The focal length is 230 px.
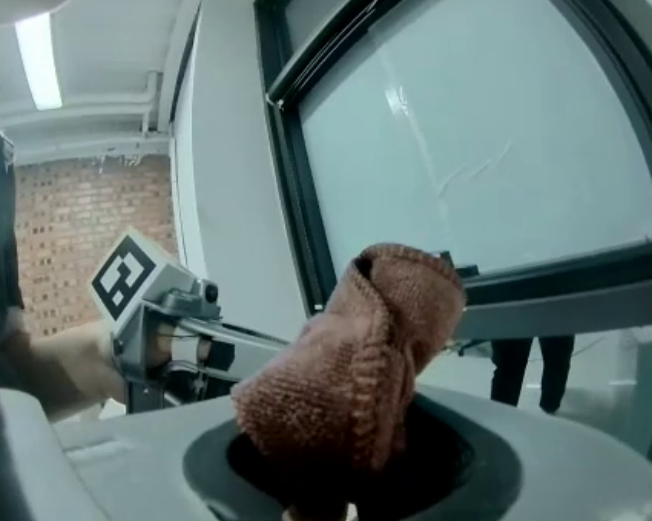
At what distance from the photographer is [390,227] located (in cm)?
57.3

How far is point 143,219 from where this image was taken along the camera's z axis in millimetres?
1631

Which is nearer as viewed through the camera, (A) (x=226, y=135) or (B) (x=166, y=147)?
(A) (x=226, y=135)

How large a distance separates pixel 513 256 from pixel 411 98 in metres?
0.431

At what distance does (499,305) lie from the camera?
12.89 inches

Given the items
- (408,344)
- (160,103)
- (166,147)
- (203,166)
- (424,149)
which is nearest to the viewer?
(408,344)

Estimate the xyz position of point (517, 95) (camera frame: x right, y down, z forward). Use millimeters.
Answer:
(349, -316, 294)

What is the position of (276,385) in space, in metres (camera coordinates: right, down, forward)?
(-0.015, 0.037, 0.064)

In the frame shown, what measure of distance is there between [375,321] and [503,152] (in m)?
0.476

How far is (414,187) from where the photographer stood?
503 mm

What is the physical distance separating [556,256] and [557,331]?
0.135 metres

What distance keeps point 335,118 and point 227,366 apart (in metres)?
0.755

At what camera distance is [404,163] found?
516 millimetres

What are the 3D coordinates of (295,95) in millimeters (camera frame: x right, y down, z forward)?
(-124, -600, 749)

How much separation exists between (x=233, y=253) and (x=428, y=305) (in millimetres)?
681

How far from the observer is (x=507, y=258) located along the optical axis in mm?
365

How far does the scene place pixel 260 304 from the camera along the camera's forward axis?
2.262 feet

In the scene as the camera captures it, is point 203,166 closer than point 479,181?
No

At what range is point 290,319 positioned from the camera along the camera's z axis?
0.735 m

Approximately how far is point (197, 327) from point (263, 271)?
0.572 m

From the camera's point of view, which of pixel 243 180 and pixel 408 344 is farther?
pixel 243 180

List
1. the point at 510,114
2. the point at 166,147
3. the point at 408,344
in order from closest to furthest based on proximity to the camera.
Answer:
the point at 408,344
the point at 510,114
the point at 166,147

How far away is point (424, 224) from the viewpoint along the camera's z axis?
0.497 metres
